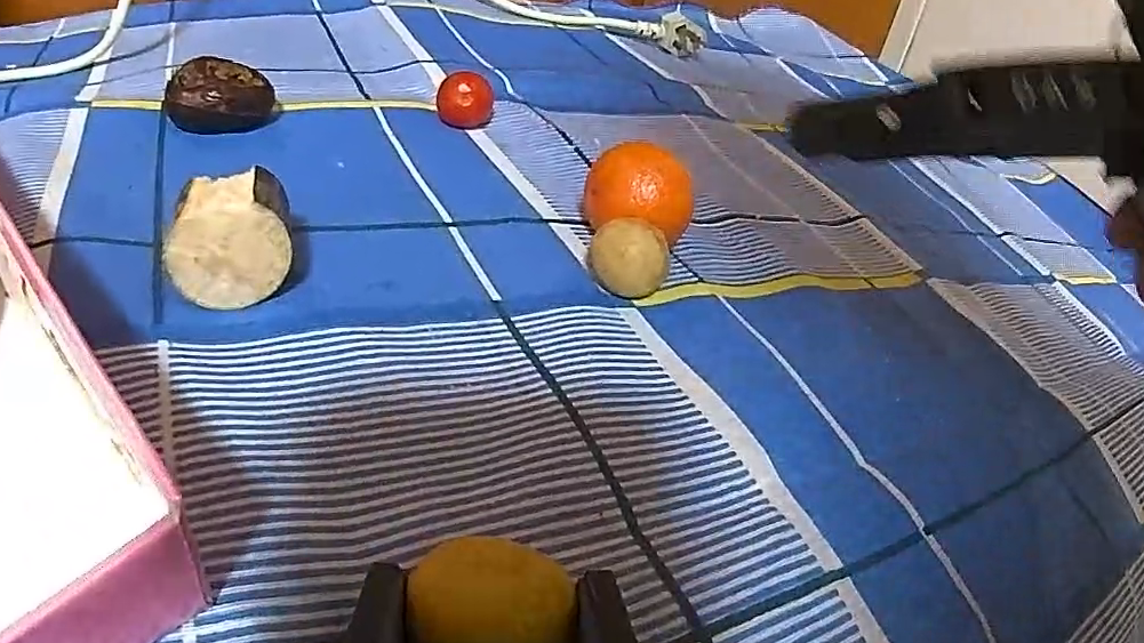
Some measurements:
**The arm must reach the dark wrinkled fruit near [220, 94], starting from the larger orange near [639, 191]; which direction across the image is that, right or left?
A: right
B: left**
B

**If the photo is flipped horizontally, on which side of the larger orange near [639, 191] would the dark wrinkled fruit near [220, 94] appear: left or right?
A: left
B: right**
B

**If the pink tray near [60, 636] gets towed away from the middle of the image, which side goes last, right or left?
A: left
B: right**
B

**Does hugging the right side of the frame give less or more clearance from the blue checked cloth near [894, 408] than hugging the left side?
A: more
B: less**
B

